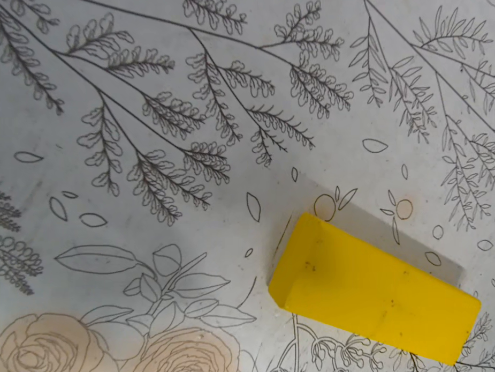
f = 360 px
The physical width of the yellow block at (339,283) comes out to 2.9 centimetres.
